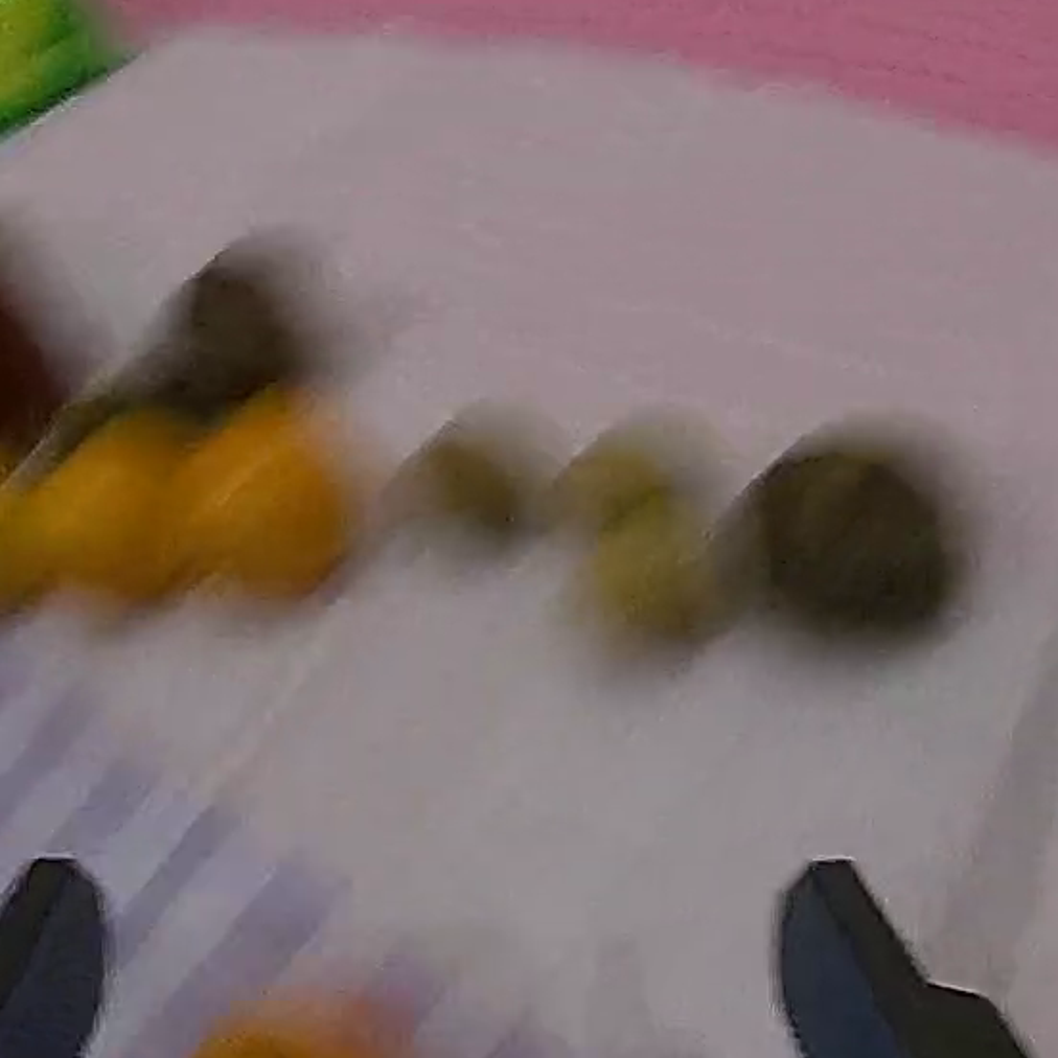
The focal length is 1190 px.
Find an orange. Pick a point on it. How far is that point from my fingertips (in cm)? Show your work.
Where the fingertips would meet: pixel (446, 895), depth ≈ 12.9 cm
Orange: pixel (269, 518), depth ≈ 22.6 cm
Ahead = object depth − fingertip depth = 22.6 − 12.9 = 9.7 cm
Right of the fingertips ≈ -3.3 cm
Down from the fingertips ≈ -4.6 cm
Total distance = √(ahead² + right² + down²) = √(9.7² + (-3.3)² + (-4.6)²) = 11.2 cm
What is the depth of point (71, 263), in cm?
35.7
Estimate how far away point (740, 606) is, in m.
0.21
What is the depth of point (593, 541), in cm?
21.2
